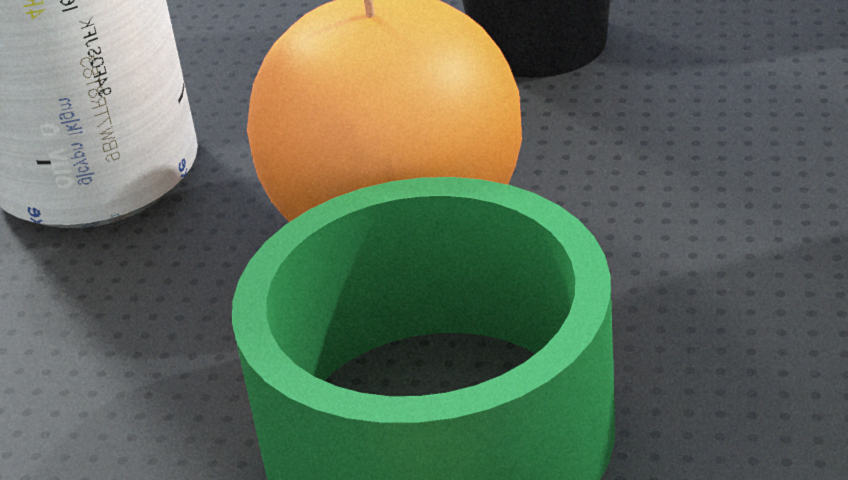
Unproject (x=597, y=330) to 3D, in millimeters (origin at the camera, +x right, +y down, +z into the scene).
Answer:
(41, 21, 379)

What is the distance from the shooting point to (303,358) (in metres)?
0.432

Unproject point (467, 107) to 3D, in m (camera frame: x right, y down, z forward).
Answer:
(0.012, -0.036, 0.443)

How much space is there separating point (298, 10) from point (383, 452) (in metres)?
0.278

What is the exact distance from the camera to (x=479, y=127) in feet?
1.462

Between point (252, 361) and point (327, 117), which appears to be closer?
point (252, 361)

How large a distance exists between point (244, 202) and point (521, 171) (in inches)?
3.48

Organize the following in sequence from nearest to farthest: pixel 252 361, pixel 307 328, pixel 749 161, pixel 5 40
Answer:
pixel 252 361 → pixel 307 328 → pixel 5 40 → pixel 749 161

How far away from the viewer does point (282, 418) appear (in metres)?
0.379

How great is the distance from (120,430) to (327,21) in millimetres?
127

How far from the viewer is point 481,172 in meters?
0.451

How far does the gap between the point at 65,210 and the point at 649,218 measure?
0.179 meters

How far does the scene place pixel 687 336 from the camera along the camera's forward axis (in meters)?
0.445

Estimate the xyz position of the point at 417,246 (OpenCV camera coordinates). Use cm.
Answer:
(-0.2, 0.2, 43.7)

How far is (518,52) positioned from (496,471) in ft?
0.694

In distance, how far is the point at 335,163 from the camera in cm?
44.0

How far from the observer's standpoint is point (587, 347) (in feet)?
1.231

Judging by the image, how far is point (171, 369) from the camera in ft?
1.494

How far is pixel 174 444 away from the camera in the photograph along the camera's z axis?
43.1 cm

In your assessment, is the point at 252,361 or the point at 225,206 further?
the point at 225,206

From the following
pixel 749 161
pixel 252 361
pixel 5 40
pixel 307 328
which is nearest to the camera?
pixel 252 361

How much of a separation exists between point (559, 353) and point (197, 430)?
0.371ft
